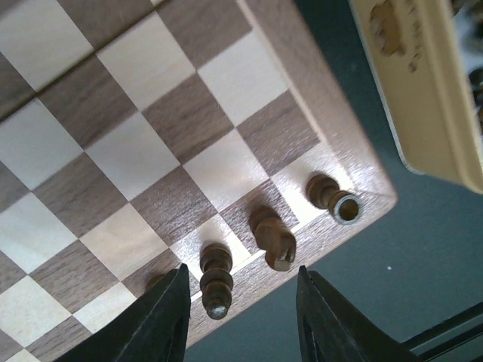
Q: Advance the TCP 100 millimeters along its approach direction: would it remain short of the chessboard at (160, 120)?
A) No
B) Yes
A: A) No
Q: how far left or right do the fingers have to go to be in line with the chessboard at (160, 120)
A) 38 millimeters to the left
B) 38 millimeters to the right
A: A) 38 millimeters to the left
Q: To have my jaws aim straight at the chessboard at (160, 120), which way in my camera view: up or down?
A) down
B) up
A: B) up
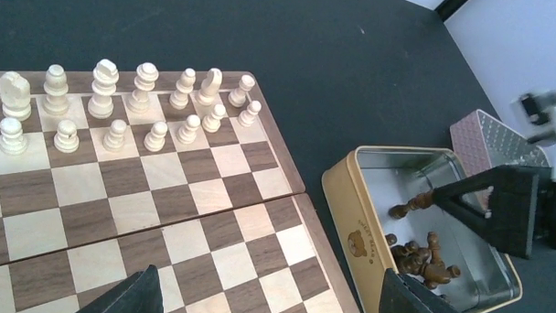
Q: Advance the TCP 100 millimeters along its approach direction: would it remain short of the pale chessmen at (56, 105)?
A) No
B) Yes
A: B) Yes
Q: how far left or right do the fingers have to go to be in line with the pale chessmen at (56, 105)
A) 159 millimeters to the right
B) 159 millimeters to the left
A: B) 159 millimeters to the left
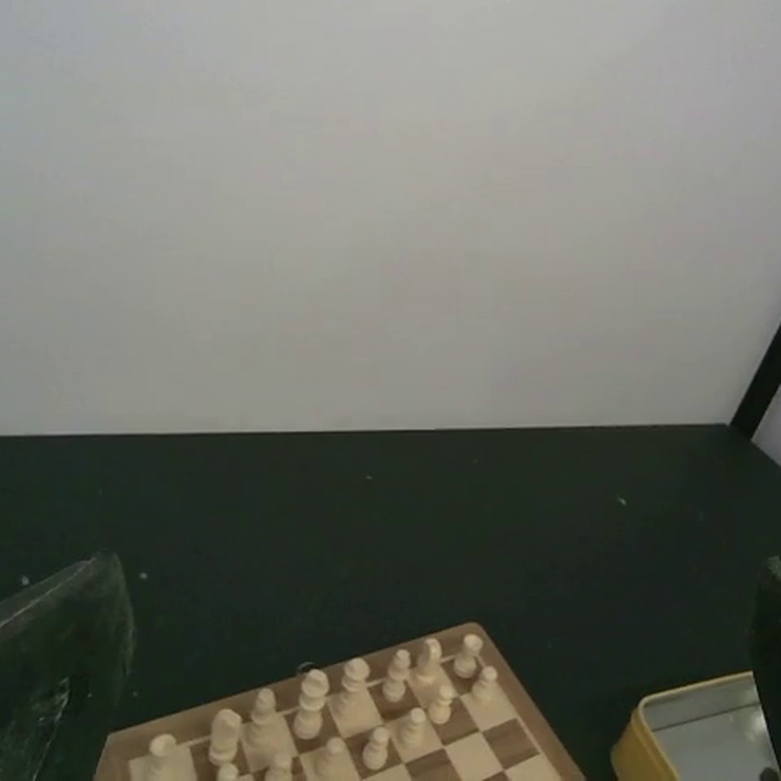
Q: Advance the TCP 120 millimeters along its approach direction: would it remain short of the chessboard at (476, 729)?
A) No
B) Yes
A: B) Yes
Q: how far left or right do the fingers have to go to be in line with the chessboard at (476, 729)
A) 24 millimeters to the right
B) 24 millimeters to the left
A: A) 24 millimeters to the right
